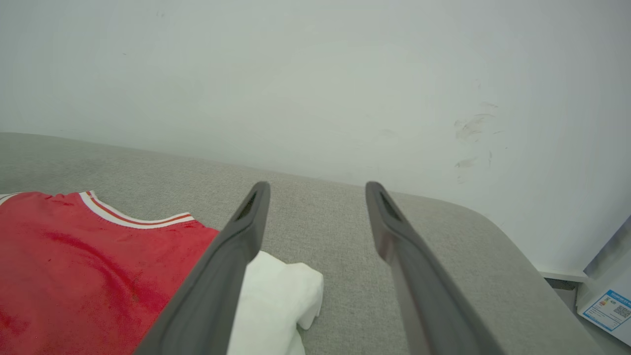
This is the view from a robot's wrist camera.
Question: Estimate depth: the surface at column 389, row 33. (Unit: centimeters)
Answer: approximately 49.2 cm

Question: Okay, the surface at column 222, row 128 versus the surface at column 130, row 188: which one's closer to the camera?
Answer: the surface at column 130, row 188

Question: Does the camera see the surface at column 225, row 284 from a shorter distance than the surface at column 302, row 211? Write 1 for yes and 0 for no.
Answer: 1

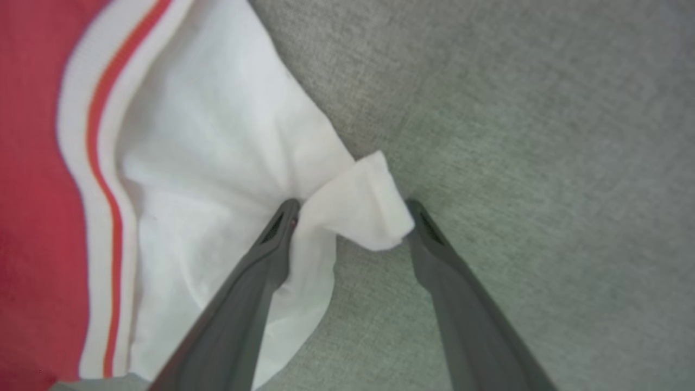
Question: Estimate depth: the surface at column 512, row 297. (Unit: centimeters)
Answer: approximately 10.7 cm

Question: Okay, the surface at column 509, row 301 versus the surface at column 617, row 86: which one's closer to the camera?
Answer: the surface at column 617, row 86

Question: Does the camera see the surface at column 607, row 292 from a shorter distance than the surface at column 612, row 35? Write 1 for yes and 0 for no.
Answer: 0

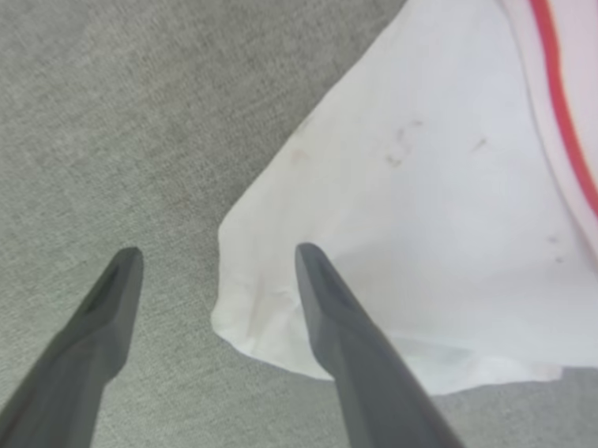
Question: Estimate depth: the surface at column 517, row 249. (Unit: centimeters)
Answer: approximately 12.2 cm

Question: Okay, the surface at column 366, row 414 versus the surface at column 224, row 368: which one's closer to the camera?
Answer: the surface at column 366, row 414

